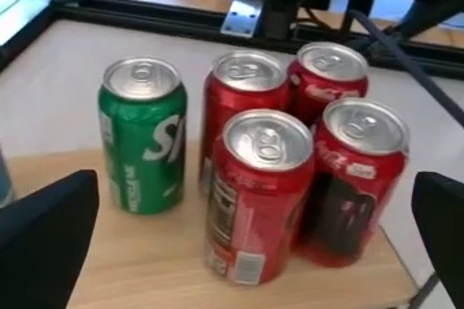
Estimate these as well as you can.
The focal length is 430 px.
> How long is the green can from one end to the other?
12.3 cm
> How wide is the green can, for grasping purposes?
5.9 cm
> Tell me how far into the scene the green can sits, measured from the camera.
29.4 cm
